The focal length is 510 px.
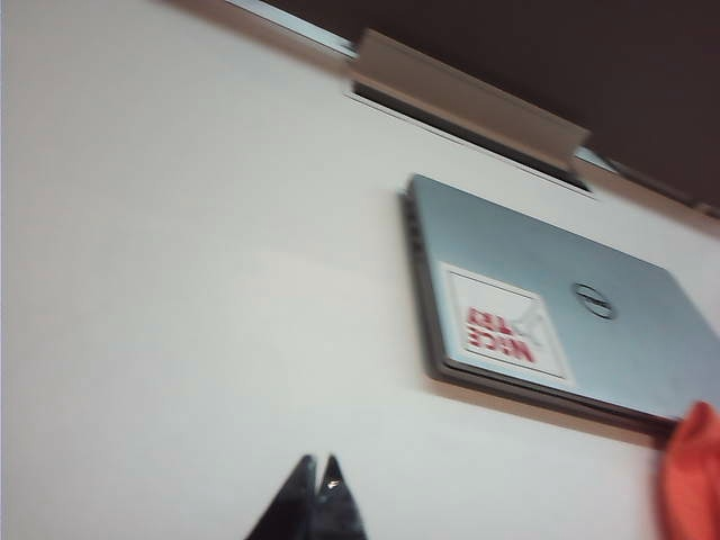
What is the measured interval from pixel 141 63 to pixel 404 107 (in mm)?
333

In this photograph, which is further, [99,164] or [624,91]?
[624,91]

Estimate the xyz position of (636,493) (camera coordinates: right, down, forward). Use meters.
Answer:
(0.162, 0.135, 0.312)

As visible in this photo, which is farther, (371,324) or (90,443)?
(371,324)

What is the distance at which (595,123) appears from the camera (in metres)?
0.800

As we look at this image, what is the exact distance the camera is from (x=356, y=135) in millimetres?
536

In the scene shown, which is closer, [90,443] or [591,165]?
[90,443]

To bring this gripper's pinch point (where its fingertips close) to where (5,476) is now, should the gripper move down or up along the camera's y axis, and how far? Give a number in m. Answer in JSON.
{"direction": "down", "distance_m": 0.035}

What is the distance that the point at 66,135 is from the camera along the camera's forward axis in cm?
33.5

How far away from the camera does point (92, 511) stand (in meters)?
0.184

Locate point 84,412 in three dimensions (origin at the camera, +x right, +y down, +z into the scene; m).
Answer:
(-0.116, 0.058, 0.209)

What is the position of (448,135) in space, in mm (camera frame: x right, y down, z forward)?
(102, -176, 663)

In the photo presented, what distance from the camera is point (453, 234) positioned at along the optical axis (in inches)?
16.37

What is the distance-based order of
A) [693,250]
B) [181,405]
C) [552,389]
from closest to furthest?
[181,405] < [552,389] < [693,250]

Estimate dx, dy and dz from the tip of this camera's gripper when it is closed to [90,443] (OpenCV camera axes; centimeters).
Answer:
(-10.0, 3.0, 10.6)

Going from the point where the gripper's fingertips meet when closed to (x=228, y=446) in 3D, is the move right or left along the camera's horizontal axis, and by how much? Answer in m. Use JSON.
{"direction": "left", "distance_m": 0.052}

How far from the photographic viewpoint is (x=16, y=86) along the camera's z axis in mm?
353

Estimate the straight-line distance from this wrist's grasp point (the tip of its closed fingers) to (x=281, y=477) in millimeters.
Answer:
142

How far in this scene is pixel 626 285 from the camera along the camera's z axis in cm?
48.8

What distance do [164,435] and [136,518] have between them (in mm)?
35

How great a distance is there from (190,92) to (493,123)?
462 mm

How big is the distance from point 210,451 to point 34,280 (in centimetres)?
12.0

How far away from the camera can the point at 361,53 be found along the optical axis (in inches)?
27.02

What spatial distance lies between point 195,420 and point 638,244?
2.006ft

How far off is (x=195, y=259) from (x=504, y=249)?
0.255 meters

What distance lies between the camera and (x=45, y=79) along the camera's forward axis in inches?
14.67

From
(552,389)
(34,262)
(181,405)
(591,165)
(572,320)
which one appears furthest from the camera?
(591,165)
